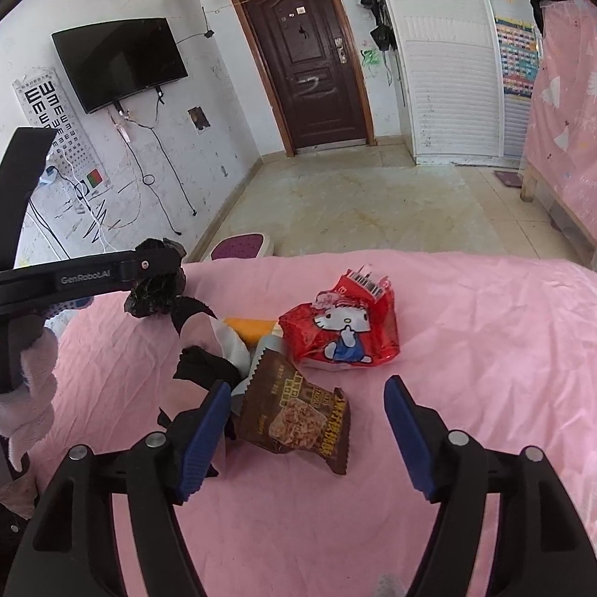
**Question:** Width across the red cartoon snack bag, please.
A: 64 millimeters
B: 118 millimeters
**Answer:** A: 64 millimeters

**Question:** distance from the red cartoon snack bag located at column 348, row 328 to the brown snack wrapper located at column 286, row 413?
A: 99 millimeters
B: 16 millimeters
C: 30 millimeters
D: 54 millimeters
**Answer:** D: 54 millimeters

